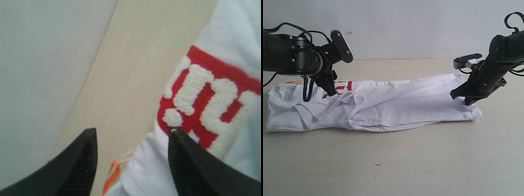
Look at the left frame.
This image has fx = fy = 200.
Query: Move the end effector until it points at the small orange tag at pixel 113,174 — how far in each direction, sideways and vertical in centimetres? Round it. Answer in JSON. Positive means right and down.
Result: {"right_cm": -3, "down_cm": 17}
Query: What is the remaining forward travel for the fingers to reach the small orange tag at pixel 113,174 in centimetres? Round it. Answer in JSON.
Result: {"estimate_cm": 16}
